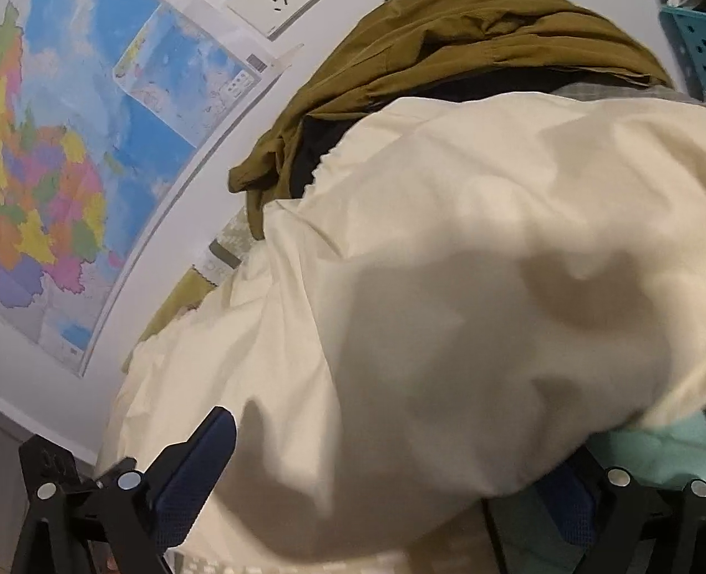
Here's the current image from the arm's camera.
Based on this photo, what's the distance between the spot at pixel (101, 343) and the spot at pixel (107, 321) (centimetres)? 10.0 centimetres
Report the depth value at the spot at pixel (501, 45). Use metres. 0.179 metres
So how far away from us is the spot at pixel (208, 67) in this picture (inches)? 13.9 inches
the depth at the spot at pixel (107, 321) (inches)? 24.8 inches
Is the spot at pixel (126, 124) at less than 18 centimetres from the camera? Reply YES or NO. NO
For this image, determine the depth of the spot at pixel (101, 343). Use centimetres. 67.5 centimetres
